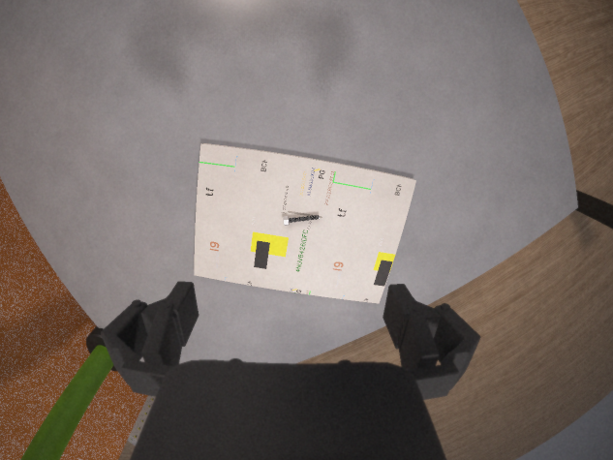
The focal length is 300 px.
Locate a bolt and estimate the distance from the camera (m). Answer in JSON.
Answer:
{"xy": [298, 219], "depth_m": 0.325}

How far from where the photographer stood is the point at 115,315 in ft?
1.295

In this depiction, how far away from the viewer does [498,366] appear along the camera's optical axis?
1.604 metres

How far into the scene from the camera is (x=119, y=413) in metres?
0.442

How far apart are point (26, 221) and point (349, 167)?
0.506 metres

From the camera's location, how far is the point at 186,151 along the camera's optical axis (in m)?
0.310

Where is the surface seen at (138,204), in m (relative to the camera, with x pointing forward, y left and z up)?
(0.331, 0.209, 0.032)

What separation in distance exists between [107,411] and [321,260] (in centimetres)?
52.5

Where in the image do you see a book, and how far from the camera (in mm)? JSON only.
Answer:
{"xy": [302, 249], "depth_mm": 345}

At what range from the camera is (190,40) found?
0.868ft

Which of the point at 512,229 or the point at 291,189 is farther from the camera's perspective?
the point at 512,229

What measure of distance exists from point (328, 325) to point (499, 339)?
1707 millimetres

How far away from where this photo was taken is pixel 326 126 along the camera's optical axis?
0.304 meters

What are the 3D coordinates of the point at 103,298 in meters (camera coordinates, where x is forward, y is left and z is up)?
(0.384, 0.319, -0.109)

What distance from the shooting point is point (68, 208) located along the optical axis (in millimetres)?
330

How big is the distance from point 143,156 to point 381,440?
14.06 inches

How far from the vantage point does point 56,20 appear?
0.231 meters

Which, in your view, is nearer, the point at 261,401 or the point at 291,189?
the point at 261,401

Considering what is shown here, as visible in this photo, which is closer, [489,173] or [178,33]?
[178,33]
